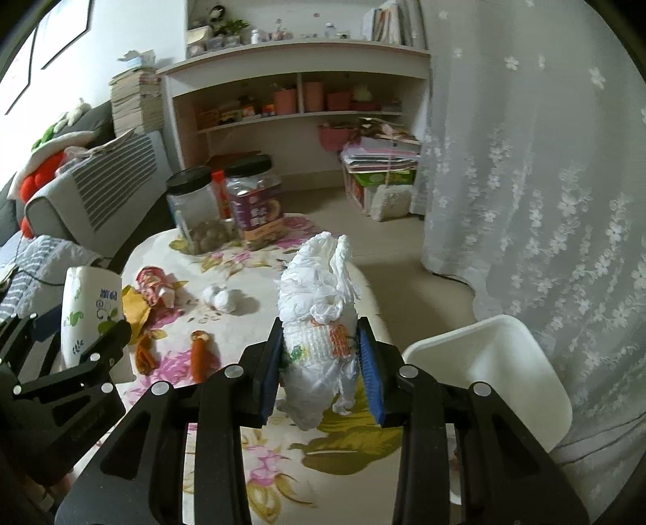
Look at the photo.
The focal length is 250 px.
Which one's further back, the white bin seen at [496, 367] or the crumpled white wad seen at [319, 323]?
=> Probably the white bin.
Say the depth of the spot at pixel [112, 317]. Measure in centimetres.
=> It's roughly 12.6 cm from the lens.
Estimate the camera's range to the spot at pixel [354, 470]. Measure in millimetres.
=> The camera is 179 mm from the spot at pixel [354, 470].
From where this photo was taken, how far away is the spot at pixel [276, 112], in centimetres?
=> It's roughly 97.7 cm from the lens.
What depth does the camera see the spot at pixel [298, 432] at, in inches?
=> 8.5 in or so.
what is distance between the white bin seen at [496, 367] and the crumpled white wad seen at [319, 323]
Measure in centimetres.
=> Close to 41.8 cm.
